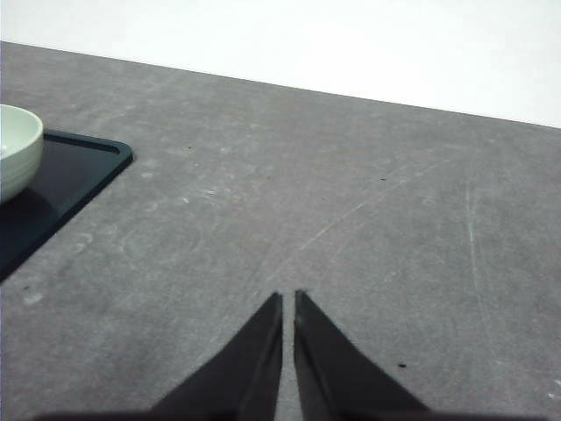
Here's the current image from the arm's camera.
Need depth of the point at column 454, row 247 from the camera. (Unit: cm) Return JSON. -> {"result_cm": 35.9}
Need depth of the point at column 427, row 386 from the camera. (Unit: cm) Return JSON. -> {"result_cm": 23.8}
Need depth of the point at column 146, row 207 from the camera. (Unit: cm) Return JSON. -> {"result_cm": 35.3}
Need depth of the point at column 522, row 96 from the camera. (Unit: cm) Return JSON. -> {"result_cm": 66.9}
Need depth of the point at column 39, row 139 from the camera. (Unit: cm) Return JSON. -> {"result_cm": 31.4}
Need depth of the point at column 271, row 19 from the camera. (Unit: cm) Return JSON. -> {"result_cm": 65.0}
